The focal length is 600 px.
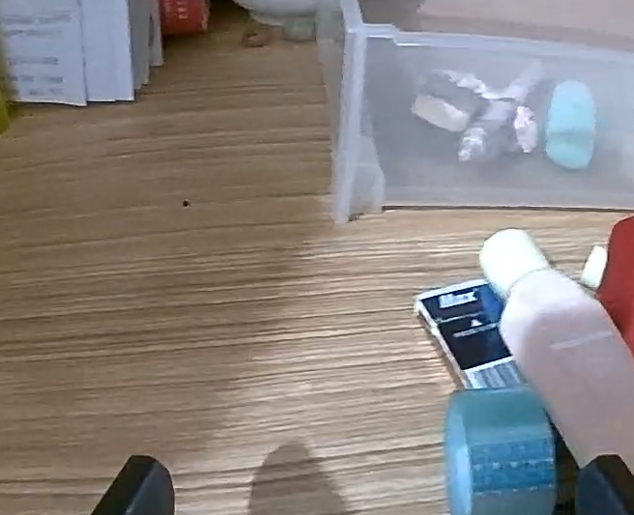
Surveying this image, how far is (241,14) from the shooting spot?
1.190ft

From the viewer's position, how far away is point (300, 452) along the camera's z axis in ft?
0.511

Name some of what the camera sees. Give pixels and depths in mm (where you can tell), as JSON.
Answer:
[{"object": "clear plastic bin", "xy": [367, 107]}, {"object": "blue tape roll", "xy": [498, 465], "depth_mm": 114}, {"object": "dark card", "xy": [469, 334], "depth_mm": 177}, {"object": "pale pink tube", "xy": [599, 378], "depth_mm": 139}]

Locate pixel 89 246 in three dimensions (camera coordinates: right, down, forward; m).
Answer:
(-0.086, -0.005, 0.213)

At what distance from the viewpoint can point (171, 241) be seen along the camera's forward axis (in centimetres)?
21.6

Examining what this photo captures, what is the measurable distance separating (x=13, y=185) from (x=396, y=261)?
0.172 m

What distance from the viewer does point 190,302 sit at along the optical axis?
0.638 ft

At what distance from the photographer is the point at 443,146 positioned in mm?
205

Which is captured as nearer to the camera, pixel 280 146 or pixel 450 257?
pixel 450 257

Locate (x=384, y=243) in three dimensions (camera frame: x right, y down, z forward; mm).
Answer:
(24, -5, 217)

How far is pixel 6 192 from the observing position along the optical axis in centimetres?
23.8

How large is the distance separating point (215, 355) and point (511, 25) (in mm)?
268

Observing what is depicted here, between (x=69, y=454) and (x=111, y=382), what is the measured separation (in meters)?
0.027

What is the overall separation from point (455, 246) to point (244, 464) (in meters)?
0.112

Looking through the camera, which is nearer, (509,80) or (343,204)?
(509,80)

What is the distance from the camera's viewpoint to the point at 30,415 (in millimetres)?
162

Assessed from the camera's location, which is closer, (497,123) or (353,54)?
(353,54)

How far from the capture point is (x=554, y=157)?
0.691 ft
